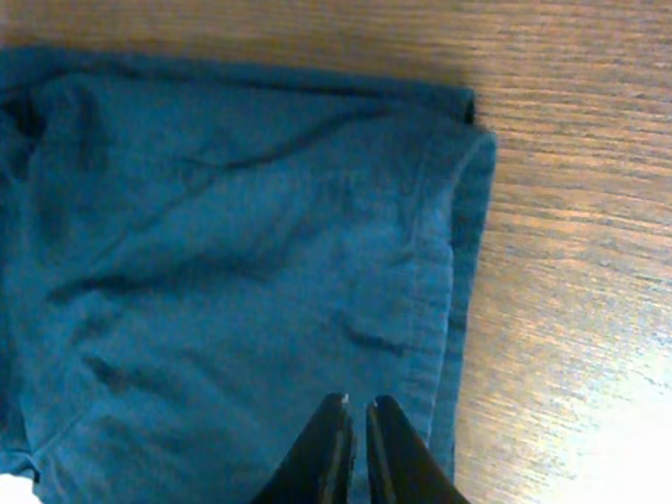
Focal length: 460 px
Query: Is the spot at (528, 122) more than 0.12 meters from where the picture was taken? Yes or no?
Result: yes
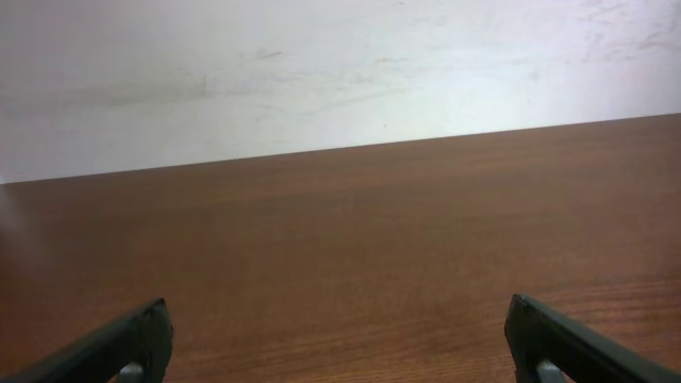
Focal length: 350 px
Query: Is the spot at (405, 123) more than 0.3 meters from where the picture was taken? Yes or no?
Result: yes
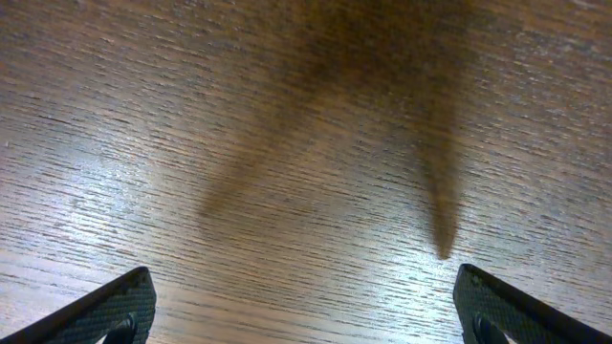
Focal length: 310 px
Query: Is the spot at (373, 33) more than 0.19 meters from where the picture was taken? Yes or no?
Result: no
